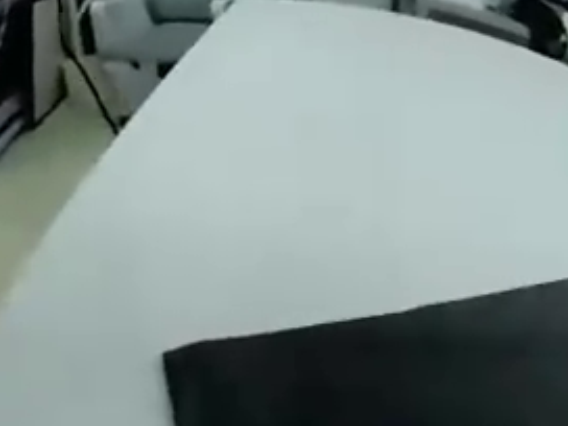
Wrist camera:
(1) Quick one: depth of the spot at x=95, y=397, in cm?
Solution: 14
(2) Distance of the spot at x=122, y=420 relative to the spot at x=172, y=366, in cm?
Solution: 3
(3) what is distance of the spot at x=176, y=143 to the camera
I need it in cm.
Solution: 33
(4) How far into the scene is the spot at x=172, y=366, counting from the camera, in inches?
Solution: 6
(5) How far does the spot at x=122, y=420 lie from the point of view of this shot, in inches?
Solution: 5
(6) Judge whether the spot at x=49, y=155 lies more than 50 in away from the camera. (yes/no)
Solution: Yes.
